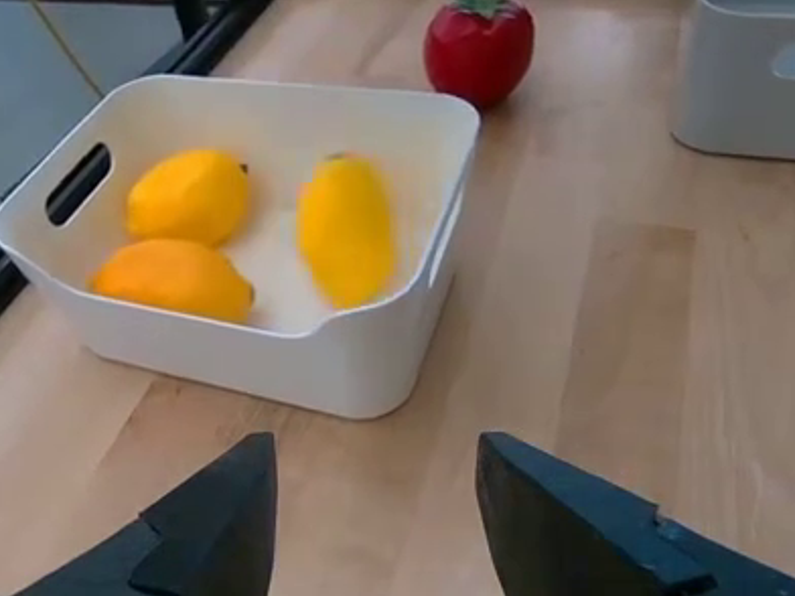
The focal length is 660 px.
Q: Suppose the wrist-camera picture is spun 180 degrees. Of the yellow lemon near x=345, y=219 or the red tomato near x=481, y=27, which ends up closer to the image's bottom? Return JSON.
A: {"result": "the red tomato"}
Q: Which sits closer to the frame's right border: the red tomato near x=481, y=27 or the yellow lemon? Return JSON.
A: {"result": "the red tomato"}
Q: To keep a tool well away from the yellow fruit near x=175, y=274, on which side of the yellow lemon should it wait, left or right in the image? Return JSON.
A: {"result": "right"}
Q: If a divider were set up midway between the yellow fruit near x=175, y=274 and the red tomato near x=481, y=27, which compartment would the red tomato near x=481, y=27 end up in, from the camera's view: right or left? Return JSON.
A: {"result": "right"}
